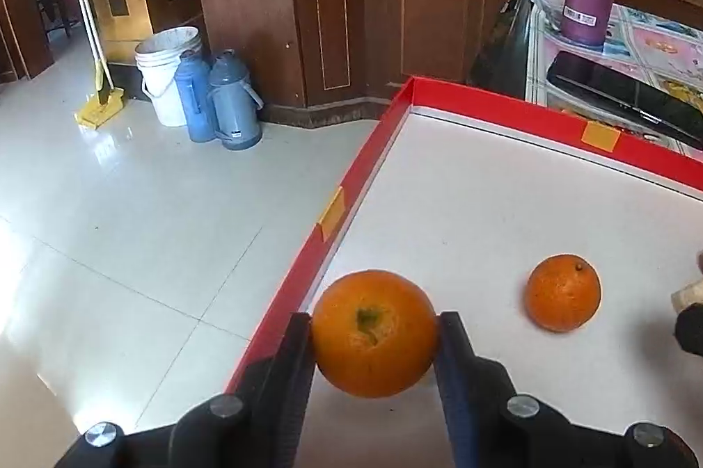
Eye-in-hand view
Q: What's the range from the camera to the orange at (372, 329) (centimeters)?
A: 10.1
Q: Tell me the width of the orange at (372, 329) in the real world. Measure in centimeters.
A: 3.3
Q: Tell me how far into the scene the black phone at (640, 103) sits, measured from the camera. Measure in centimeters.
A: 33.0
